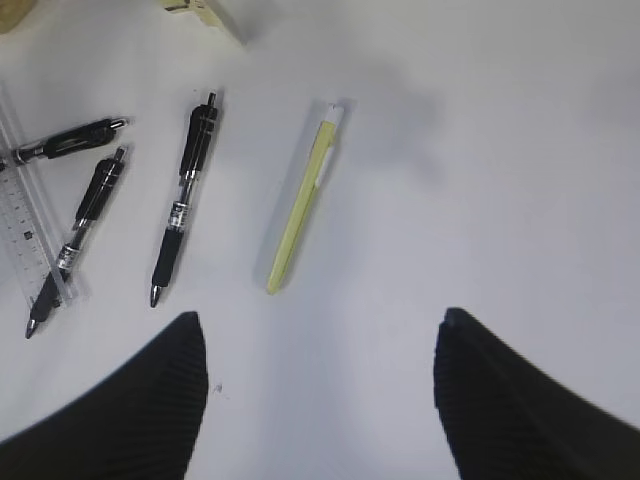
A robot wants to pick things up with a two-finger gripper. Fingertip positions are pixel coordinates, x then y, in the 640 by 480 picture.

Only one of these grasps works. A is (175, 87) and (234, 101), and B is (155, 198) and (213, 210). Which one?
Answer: B

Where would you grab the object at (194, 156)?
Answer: [[163, 196], [208, 208]]

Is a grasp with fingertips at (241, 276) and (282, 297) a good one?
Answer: No

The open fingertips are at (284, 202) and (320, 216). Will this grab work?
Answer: Yes

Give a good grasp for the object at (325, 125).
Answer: [[282, 193], [328, 210]]

